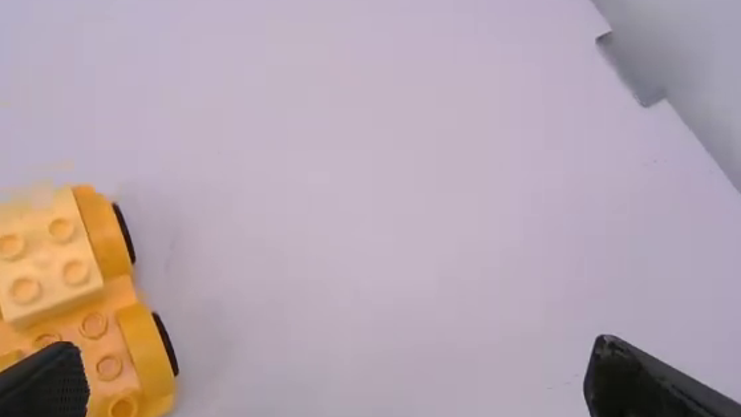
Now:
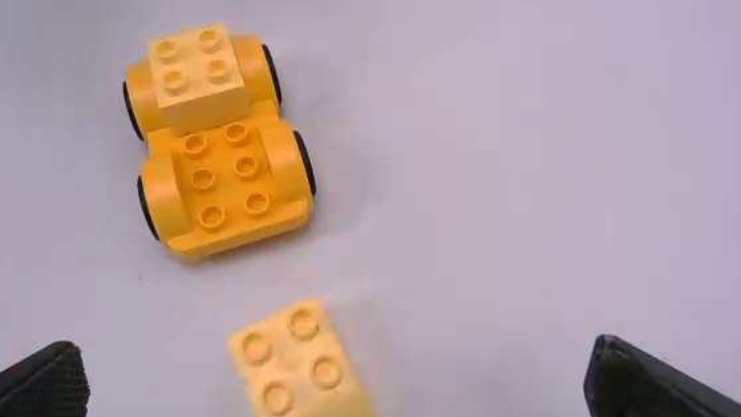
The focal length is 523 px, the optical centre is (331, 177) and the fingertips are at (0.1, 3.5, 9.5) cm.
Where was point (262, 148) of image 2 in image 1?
[122, 340]
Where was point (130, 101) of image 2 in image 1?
out of view
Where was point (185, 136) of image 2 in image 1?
[31, 329]
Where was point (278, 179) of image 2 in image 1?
[142, 377]
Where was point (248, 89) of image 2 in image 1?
[104, 273]
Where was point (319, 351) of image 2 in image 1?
out of view
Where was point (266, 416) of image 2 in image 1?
out of view
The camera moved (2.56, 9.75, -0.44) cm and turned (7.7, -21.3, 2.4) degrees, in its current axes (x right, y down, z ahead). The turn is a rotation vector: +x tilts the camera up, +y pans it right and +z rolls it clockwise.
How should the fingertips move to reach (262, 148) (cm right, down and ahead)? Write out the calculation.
In image 1: (122, 340)
Lens distortion: small
With the camera's turn undone = (122, 340) rotated by (-7.7, 21.3, -2.4) degrees = (330, 411)
Shift in y = 411 − 148 = 263 px
Pixels from centre = 411 − 177 = 234 px
Depth = (focal length × move down − pixels from centre × move ahead) ÷ shift = (523 × 9.75 − 234 × (-0.44)) ÷ 263 = (5099.25 − (-102.96)) ÷ 263 = 5202.21 ÷ 263 = 19.8 cm
Right of the camera = (x − centre x) × depth ÷ focal length = (262 − 331) × 19.8 ÷ 523 = -2.6 cm
Down from the camera = (y − centre y) × depth ÷ focal length = (148 − 177) × 19.8 ÷ 523 = -1.1 cm
From the fingertips = (right, down, depth) − fingertips = (-2.6, -1.1, 19.8) − (0.1, 3.5, 9.5) = (-2.7, -4.6, 10.3) cm
Between the fingers? no
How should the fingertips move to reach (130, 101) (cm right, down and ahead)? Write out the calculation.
In image 1: out of view, so can't triangulate
Estimated depth ≈ 20.1 cm
Right of the camera = (x − centre x) × depth ÷ focal length = (130 − 331) × 20.1 ÷ 523 = -7.7 cm
Down from the camera = (y − centre y) × depth ÷ focal length = (101 − 177) × 20.1 ÷ 523 = -2.9 cm
From the fingertips = (right, down, depth) − fingertips = (-7.7, -2.9, 20.1) − (0.1, 3.5, 9.5) = (-7.8, -6.4, 10.6) cm
Between the fingers? no
